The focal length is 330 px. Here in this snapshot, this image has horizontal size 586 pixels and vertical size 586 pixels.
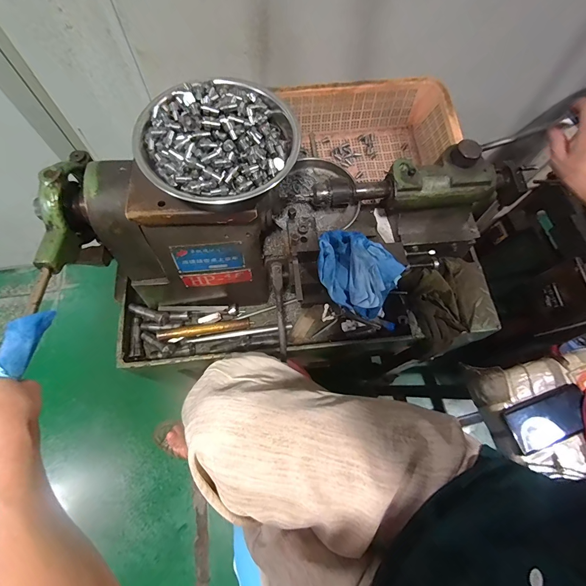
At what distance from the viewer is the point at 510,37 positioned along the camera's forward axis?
879mm

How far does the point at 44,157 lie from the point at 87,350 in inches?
28.78

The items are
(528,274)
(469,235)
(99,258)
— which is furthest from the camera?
(528,274)

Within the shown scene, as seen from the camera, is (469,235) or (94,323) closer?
(469,235)

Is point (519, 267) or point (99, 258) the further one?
point (519, 267)

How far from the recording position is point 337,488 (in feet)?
1.099

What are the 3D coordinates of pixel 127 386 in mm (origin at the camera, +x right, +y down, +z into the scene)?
(-648, 368, 1289)

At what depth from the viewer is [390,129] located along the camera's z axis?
0.759 m

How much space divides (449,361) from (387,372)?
0.229 m

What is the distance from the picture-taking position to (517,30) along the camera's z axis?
856 millimetres

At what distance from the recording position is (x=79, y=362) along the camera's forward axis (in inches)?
49.25

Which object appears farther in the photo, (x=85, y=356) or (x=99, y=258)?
(x=85, y=356)

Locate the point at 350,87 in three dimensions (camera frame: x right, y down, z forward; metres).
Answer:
(0.117, -0.415, 0.666)

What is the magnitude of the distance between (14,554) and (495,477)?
0.415 m

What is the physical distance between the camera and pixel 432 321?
1.959ft

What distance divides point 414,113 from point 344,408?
26.06 inches

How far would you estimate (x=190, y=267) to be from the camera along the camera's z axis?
0.490m

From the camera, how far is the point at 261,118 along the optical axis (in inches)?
14.35

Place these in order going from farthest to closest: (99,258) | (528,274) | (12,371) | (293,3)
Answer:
1. (528,274)
2. (293,3)
3. (99,258)
4. (12,371)

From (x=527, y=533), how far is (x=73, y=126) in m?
1.062

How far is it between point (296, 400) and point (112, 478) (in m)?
1.086

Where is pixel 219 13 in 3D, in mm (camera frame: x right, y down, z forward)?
(-137, -524, 616)

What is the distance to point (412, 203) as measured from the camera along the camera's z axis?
1.525 ft
